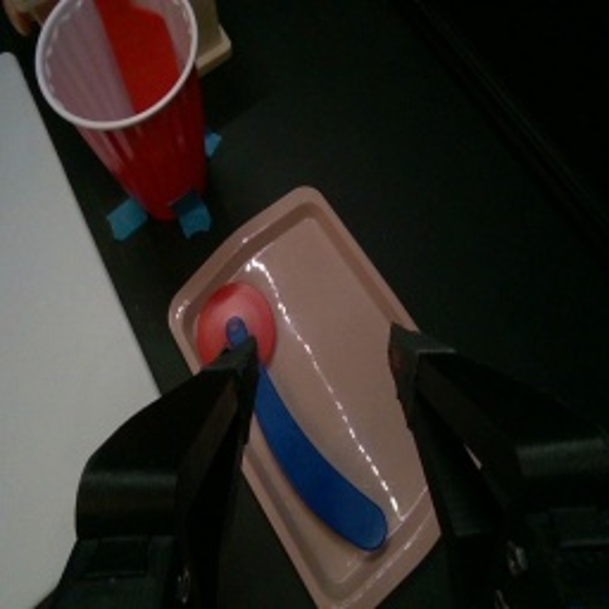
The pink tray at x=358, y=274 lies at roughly 285 mm from the camera.
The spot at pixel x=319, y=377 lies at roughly 266 mm from the camera.
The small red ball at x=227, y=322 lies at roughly 262 mm from the camera.
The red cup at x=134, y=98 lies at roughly 266 mm from the camera.
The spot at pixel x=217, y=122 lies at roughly 331 mm from the camera.
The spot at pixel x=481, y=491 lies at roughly 107 mm from the camera.
